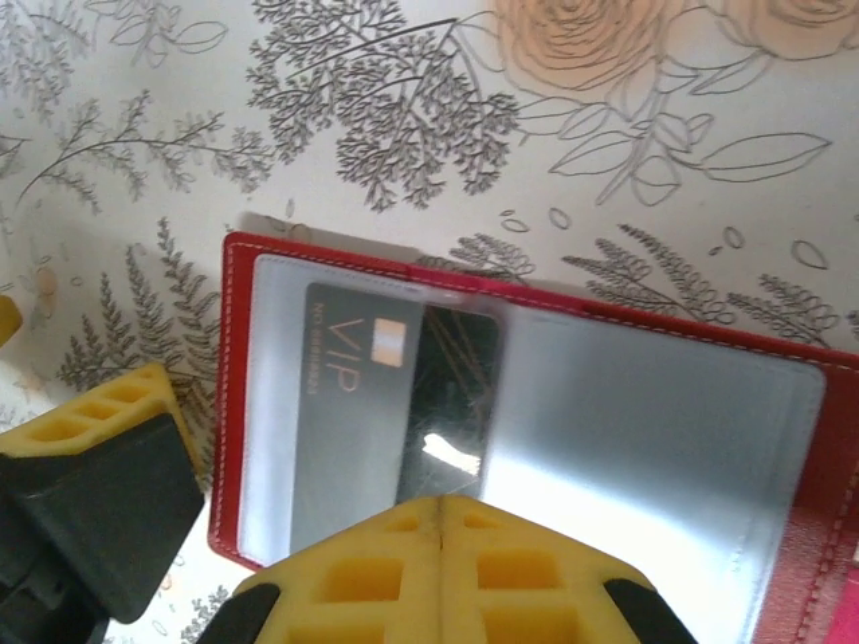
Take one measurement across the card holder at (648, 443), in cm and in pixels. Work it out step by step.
Physical size ≈ 14.6 cm
Opposite edges: (222, 394), (802, 505)
Size in the image = √((802 - 222)² + (505 - 394)²) = 591 px
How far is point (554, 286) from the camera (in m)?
0.119
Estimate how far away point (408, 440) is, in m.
0.133
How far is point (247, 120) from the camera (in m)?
0.150
